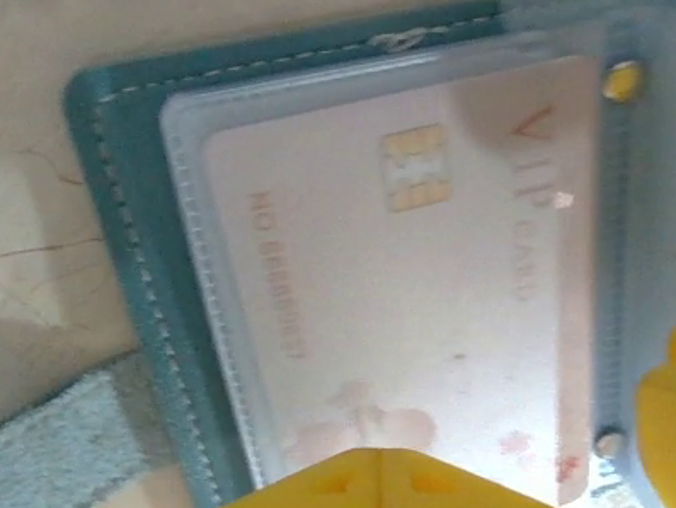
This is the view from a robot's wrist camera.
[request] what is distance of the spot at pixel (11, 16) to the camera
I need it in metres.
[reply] 0.079
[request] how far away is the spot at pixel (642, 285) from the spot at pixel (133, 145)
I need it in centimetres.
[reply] 8.3
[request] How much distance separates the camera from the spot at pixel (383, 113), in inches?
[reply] 3.3
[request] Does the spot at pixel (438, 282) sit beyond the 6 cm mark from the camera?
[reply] Yes
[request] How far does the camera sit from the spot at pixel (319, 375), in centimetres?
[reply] 9.9
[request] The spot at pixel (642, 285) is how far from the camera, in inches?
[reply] 4.3
